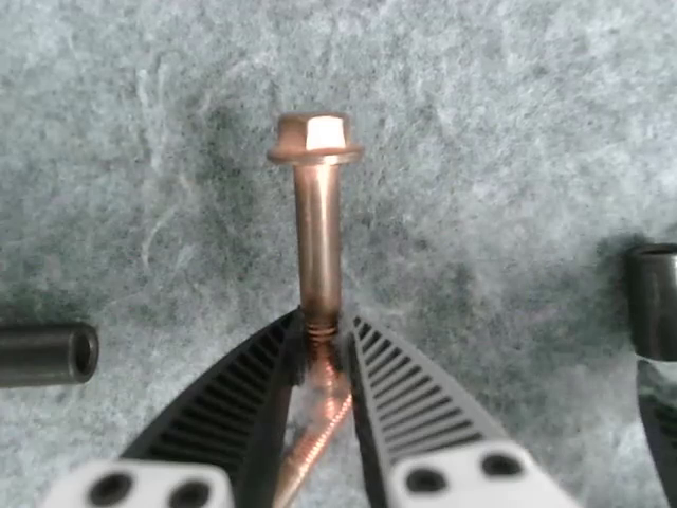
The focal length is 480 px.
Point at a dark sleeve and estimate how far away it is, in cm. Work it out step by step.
Position in the image: (48, 352)
Edge pixels: (48, 324), (50, 385)
Apparent size = √((50 - 48)² + (385 - 324)²) = 61 px
Real size ≈ 1.7 cm
Distance = focal length · real size / apparent size = 480 · 1.7 / 61 = 13.4 cm
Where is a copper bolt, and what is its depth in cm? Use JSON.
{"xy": [318, 227], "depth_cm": 10.4}
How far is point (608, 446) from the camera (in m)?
0.159
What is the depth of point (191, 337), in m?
0.149
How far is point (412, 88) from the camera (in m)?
0.143
